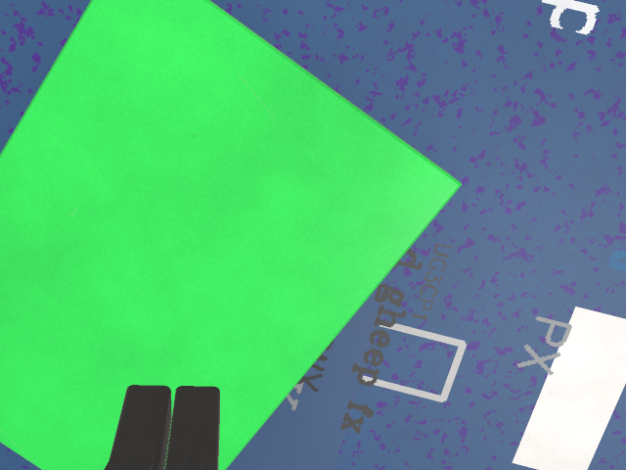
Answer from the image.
What's the planar correction from the current tool axis to the box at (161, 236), in inches?
Left 0.4 inches / up 0.4 inches.
Sideways, where's the surface at (248, 329) compared to the fingertips, in inches?
Right 0.7 inches.
Check whether the end effector's approach axis comes within 2 inches of the surface at (107, 190).
Yes.
What lateral offset separates the surface at (484, 232) from the gripper's fingertips, in inches?
Right 3.9 inches.
Ignoring left-right and up-down, how far ahead of the fingers along the gripper's pointing direction is the box, in inches?
Approx. 2.9 inches.
how much further forward from the jaw tips to the surface at (484, 232)
Give it in inches.
Approx. 3.5 inches.
